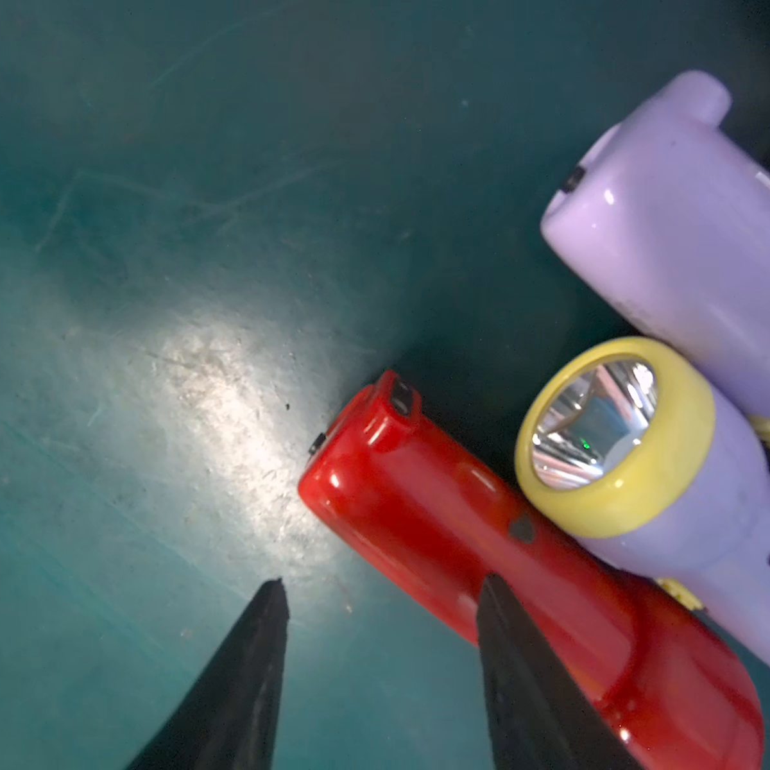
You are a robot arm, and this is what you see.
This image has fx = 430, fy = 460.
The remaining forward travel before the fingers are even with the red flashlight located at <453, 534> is 9 millimeters.
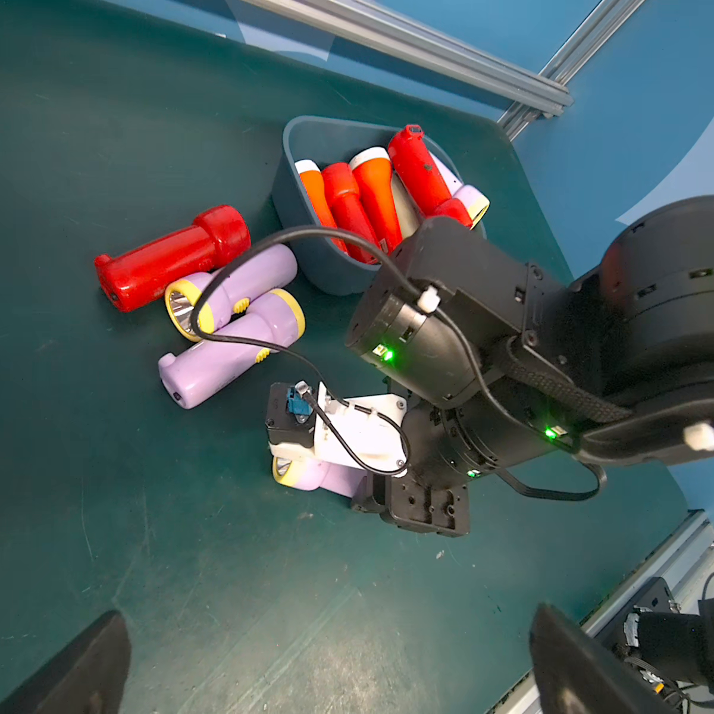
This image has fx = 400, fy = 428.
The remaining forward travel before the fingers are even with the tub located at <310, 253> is 325 millimeters.
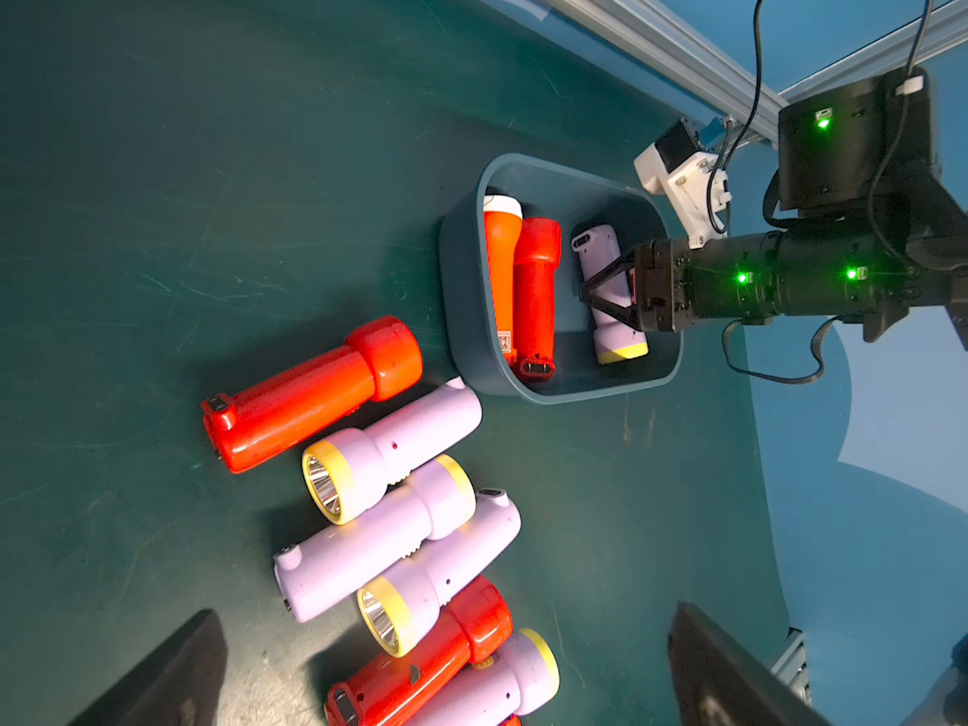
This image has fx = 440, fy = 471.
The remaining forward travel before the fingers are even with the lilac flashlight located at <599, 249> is 354 millimeters.
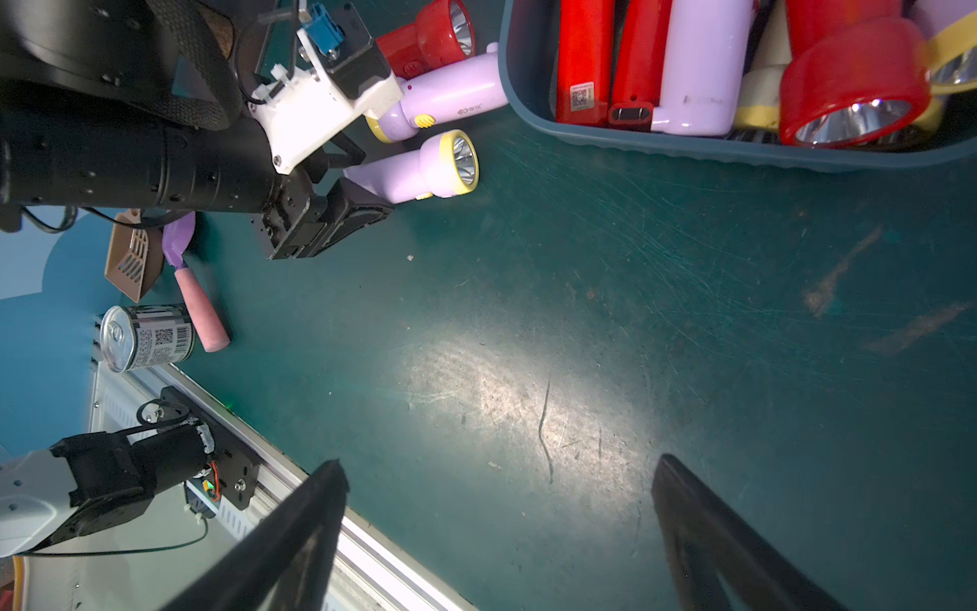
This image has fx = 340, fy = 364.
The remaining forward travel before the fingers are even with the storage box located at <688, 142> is 130 millimeters.
